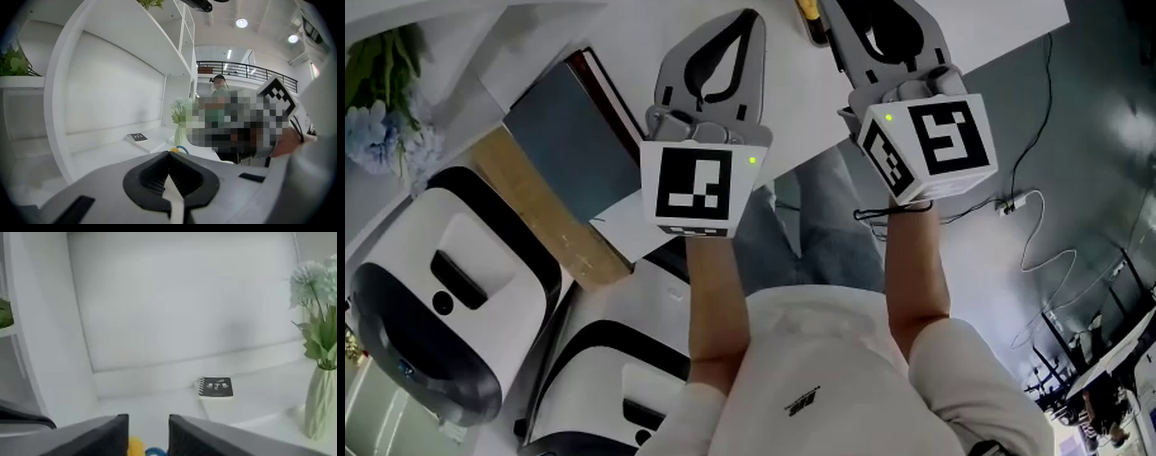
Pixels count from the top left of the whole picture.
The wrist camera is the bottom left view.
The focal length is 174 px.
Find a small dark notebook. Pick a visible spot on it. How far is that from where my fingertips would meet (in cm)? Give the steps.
Where the fingertips would meet: pixel (137, 413), depth ~ 10.7 cm
Small dark notebook: pixel (215, 387), depth ~ 41.8 cm
Ahead = object depth - fingertip depth = 41.8 - 10.7 = 31.1 cm
Right of the fingertips ~ 17.7 cm
Down from the fingertips ~ 9.0 cm
Distance = sqrt(ahead**2 + right**2 + down**2) = sqrt(31.1**2 + 17.7**2 + 9.0**2) = 36.9 cm
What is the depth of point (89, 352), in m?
0.50
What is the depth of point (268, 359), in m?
0.47
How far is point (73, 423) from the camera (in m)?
0.34
